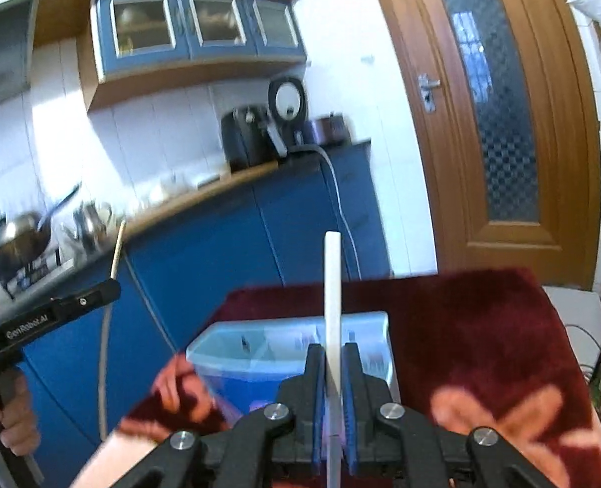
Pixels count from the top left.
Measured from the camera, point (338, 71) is 1409 millimeters away.
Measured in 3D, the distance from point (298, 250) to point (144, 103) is 972 millimeters.
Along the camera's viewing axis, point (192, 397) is 377 millimeters out.
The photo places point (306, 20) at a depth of 1362 millimeters.
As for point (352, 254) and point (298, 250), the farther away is point (352, 254).
